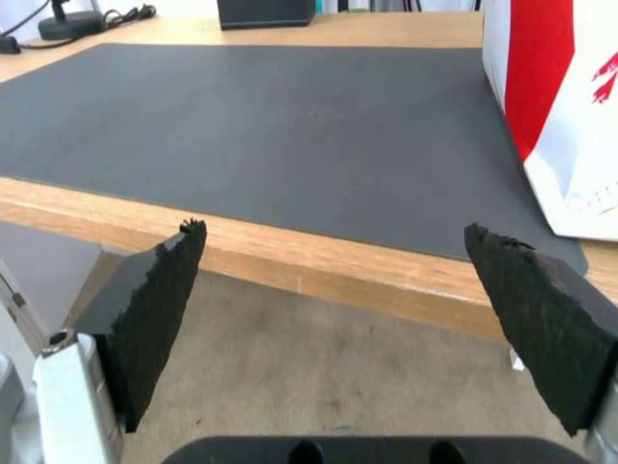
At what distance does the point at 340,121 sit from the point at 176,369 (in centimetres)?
101.2

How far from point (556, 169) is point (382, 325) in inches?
40.04

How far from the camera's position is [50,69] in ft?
1.777

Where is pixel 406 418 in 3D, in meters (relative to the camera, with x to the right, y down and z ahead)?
(0.281, 0.413, 0.949)

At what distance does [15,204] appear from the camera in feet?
0.913

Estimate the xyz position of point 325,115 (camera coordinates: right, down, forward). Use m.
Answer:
(0.013, -0.095, 0.328)

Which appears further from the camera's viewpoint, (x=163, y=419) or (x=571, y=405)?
(x=163, y=419)

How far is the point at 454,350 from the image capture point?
1086mm

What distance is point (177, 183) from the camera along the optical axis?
26.3 centimetres

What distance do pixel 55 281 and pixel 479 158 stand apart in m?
1.428

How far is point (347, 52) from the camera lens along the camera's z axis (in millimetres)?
467

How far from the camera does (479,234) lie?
0.116 metres

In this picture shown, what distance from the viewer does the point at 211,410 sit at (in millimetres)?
987

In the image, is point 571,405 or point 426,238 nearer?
point 571,405

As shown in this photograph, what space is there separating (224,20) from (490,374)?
3.576ft

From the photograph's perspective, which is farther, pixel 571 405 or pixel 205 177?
pixel 205 177

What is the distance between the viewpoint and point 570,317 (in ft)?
0.259

